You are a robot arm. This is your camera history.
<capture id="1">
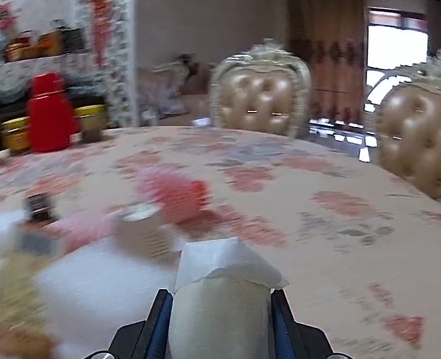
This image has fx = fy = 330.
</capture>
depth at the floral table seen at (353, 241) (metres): 0.39
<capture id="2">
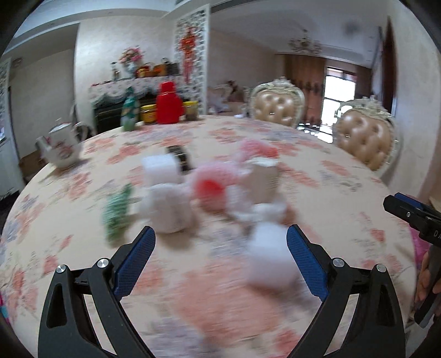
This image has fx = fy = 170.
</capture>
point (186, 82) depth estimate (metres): 2.44
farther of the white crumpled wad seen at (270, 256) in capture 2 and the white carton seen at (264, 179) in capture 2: white carton
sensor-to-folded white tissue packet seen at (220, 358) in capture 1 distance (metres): 0.09
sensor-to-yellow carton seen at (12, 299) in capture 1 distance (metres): 0.18
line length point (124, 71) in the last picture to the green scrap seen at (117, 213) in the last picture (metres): 2.82
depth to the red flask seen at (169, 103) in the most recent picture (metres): 0.79
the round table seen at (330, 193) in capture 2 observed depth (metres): 0.32
